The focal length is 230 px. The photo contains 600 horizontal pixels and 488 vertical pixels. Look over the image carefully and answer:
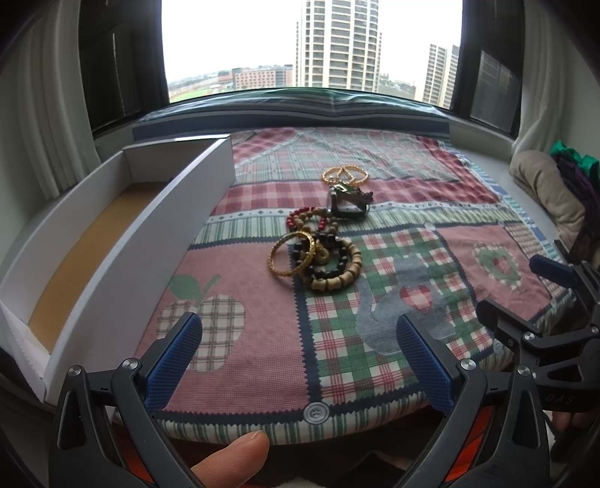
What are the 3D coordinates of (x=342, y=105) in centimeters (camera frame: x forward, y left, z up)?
(65.2, -14.7, 47.4)

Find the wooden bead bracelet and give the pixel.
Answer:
[333,278]

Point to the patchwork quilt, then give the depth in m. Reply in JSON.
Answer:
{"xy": [244, 285], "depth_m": 0.277}

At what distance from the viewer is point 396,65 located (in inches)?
26.28

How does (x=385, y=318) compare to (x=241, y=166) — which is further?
(x=241, y=166)

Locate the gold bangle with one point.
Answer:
[292,255]

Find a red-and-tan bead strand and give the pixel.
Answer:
(303, 221)

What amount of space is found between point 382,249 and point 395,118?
0.64 metres

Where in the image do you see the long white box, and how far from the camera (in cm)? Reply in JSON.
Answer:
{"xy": [123, 240], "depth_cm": 18.9}

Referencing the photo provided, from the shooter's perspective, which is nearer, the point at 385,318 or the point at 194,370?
the point at 194,370

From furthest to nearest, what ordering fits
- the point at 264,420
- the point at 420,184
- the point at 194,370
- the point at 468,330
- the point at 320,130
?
the point at 320,130
the point at 420,184
the point at 468,330
the point at 194,370
the point at 264,420

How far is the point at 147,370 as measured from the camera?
61 millimetres

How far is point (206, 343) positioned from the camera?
0.716 feet

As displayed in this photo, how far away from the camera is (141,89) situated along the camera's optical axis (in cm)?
58.1

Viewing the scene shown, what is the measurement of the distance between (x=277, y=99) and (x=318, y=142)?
216 millimetres

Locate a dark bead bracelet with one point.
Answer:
(326, 258)

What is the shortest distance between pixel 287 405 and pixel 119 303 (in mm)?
194

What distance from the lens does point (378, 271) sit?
293mm

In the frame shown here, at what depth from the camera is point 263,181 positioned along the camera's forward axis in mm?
450

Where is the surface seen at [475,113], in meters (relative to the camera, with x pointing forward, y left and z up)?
(0.798, -0.944, 0.715)

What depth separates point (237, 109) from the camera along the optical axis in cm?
62.3

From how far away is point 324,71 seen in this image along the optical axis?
2.251 ft

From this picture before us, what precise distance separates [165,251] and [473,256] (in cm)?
46.8
